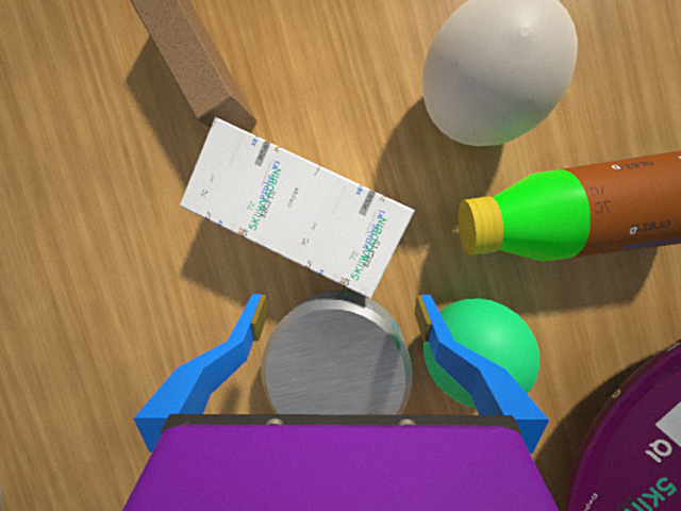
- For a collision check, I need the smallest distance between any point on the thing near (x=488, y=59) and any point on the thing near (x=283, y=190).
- 4 centimeters.
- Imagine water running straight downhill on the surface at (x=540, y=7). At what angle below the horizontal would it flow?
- 22°.
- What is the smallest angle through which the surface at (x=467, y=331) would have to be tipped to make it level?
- 48°.
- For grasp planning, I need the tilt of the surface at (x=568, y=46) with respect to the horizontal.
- 39°.
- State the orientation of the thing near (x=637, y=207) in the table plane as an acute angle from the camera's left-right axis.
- 8°.
